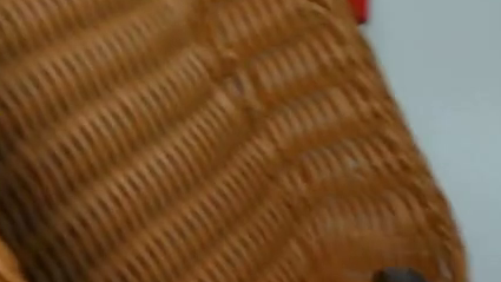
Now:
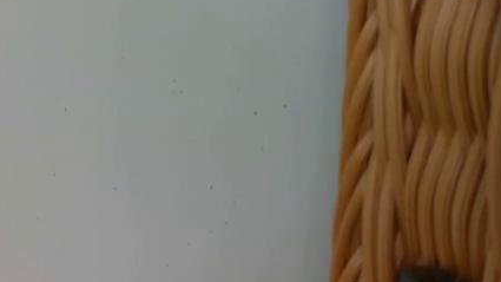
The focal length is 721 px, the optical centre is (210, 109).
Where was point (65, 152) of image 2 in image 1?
out of view
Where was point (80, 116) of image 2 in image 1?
out of view
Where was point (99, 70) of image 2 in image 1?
out of view
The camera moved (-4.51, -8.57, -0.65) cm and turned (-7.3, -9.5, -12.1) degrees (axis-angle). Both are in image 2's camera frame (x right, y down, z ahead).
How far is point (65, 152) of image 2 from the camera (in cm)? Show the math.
Same point in image 1: out of view, so can't triangulate
Depth by eye ~ 22.7 cm
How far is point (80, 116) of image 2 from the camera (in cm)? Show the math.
Same point in image 1: out of view, so can't triangulate
Depth by eye ~ 22.9 cm
